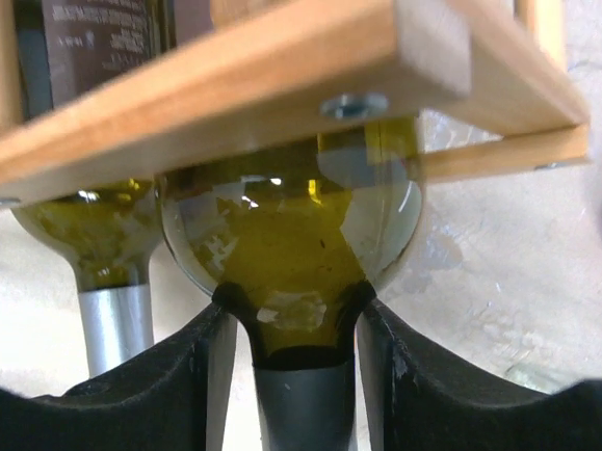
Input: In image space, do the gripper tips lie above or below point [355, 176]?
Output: below
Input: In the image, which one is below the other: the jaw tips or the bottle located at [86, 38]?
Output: the jaw tips
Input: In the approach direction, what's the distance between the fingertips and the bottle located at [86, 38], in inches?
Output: 3 in
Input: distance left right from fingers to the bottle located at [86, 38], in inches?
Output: left: 3 in
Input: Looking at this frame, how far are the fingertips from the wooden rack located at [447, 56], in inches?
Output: 4 in
